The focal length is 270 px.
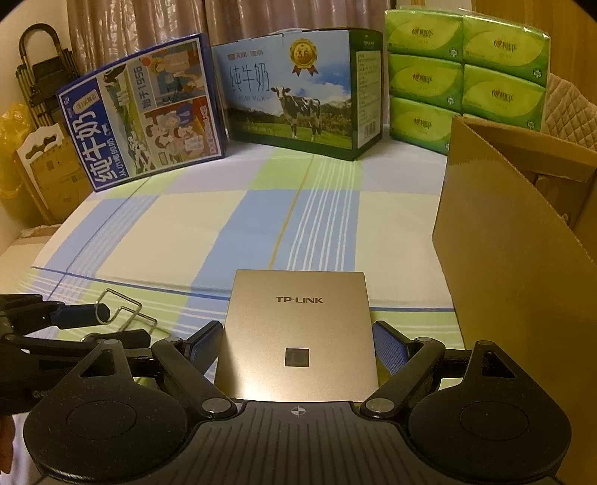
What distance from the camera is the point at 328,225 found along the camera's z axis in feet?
0.95

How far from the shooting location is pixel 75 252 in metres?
0.31

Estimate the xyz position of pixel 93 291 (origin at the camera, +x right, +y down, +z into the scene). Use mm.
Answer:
(-227, 37, 250)

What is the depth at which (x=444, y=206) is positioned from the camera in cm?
21.4

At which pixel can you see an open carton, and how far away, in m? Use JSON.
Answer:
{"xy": [514, 282], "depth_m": 0.110}

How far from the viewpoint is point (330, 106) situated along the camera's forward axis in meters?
0.35

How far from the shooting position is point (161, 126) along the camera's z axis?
38.0 cm

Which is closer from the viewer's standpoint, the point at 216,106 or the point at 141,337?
the point at 141,337

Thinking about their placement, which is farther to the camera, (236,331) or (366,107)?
(366,107)

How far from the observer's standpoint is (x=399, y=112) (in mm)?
402

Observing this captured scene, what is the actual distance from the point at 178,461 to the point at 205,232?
0.28 m

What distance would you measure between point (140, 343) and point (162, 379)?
0.11 meters

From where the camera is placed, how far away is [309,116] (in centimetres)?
37.6

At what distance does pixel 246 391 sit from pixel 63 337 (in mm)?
236

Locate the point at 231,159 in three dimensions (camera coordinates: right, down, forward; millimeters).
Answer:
(-109, -164, 437)

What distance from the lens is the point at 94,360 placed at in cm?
6.6

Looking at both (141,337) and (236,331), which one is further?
(141,337)

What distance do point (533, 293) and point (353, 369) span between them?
0.09 metres
